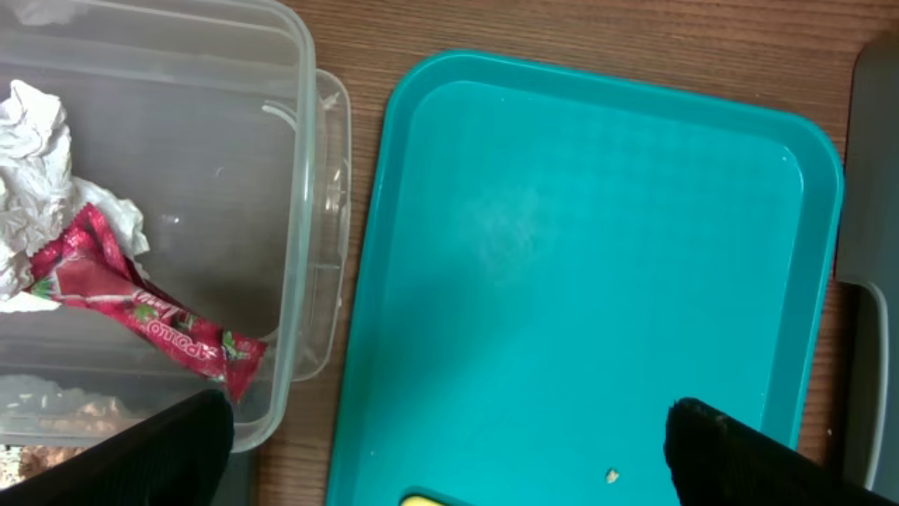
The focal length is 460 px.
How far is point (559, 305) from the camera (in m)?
0.300
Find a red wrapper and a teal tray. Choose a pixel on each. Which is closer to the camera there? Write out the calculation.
Red wrapper: pixel (86, 274), depth ≈ 23.0 cm
Teal tray: pixel (600, 232), depth ≈ 30.1 cm
Compare the depths: 23.0 < 30.1
Closer: red wrapper
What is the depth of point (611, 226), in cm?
30.2
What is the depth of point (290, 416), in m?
0.289
